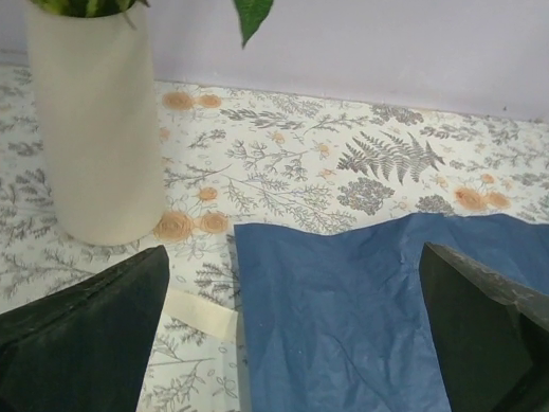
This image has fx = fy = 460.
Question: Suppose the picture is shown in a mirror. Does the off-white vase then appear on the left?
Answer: no

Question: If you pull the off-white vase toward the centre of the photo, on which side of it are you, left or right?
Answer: right

